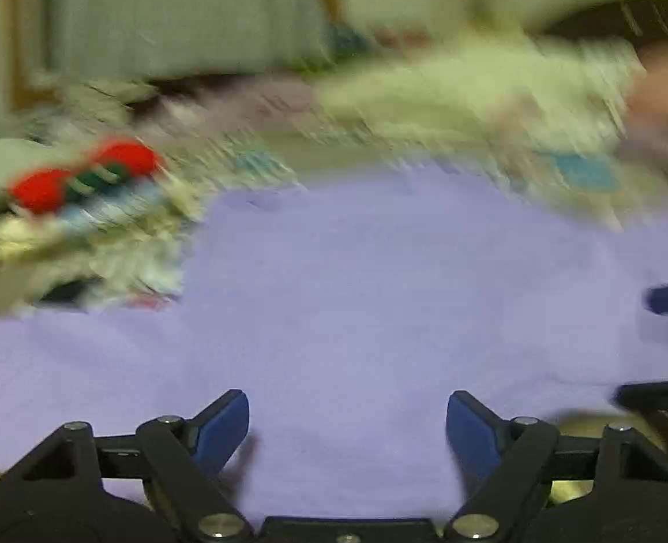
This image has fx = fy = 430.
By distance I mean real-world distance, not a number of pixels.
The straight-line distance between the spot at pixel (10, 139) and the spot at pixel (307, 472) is 92.8 cm.
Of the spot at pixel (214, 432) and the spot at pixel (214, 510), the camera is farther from the spot at pixel (214, 432).
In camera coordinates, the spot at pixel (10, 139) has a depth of 67.9 cm.
